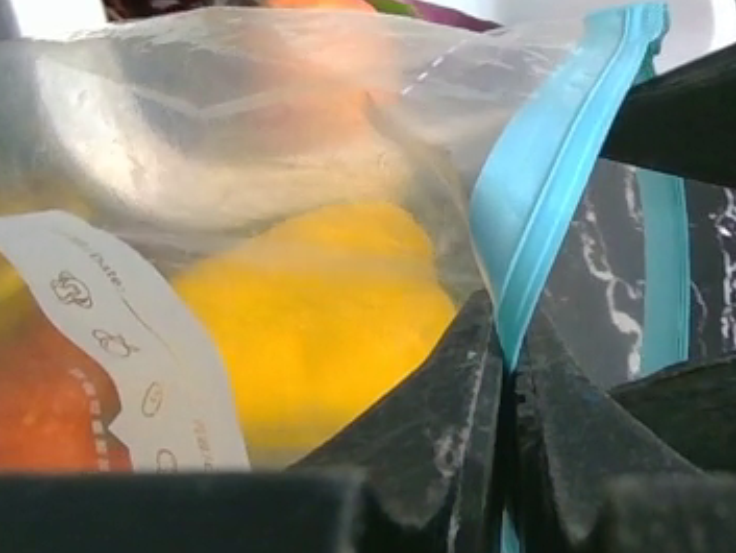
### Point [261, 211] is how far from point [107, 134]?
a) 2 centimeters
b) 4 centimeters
b

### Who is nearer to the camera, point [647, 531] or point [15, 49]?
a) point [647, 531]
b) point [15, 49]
a

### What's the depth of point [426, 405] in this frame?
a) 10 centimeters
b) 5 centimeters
a

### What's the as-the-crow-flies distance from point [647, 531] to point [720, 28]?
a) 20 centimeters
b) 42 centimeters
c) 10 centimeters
b

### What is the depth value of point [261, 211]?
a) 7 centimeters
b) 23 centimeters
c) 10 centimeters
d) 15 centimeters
b

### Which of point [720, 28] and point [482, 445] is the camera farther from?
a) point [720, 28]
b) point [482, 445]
a

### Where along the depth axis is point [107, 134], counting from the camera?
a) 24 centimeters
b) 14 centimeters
a

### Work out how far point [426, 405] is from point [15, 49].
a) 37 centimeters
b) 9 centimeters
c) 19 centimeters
c

